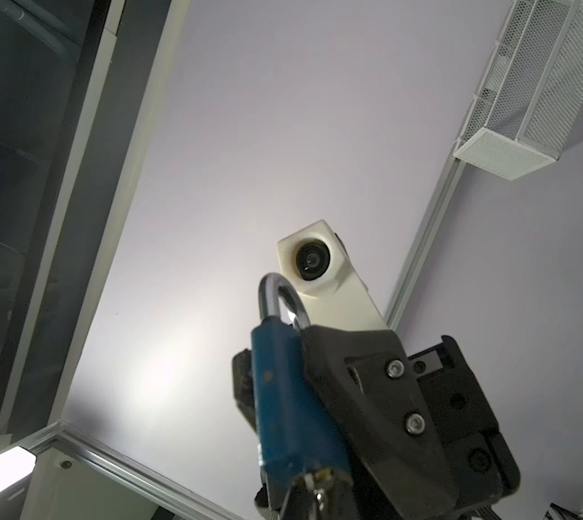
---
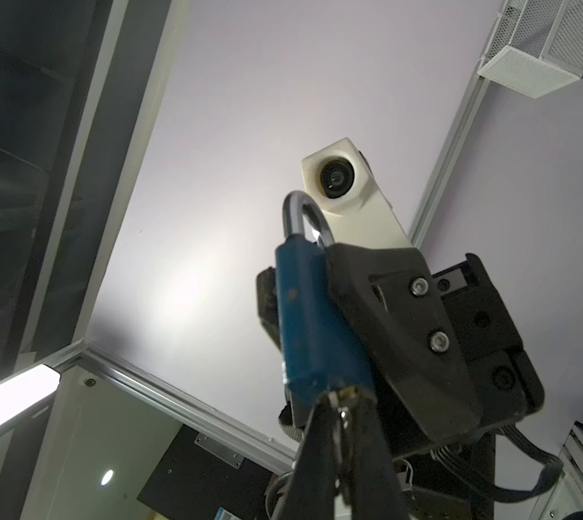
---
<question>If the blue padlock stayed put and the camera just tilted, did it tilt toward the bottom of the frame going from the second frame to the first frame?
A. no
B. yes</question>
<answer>A. no</answer>
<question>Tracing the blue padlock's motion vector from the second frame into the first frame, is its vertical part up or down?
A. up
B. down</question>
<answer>B. down</answer>
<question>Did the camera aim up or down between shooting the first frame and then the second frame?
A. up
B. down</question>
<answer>B. down</answer>
